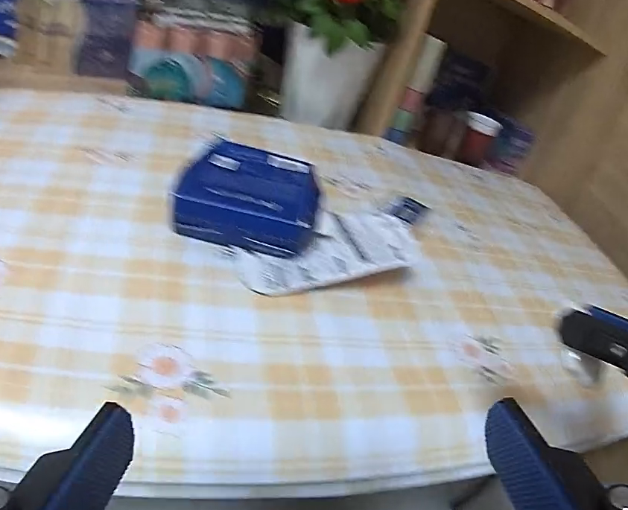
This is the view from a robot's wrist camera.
<question>Give me the range from the camera to pixel x=436, y=27. A rough figure will do.</question>
<answer>998mm</answer>
<question>Give me the range from the camera to pixel x=337, y=381. A rough figure will do.</question>
<answer>327mm</answer>
<question>Give me the range from the camera to pixel x=228, y=91. A rough figure will do.</question>
<answer>705mm</answer>
<question>Give me the range from the camera to pixel x=3, y=123. A rough figure will do.</question>
<answer>493mm</answer>
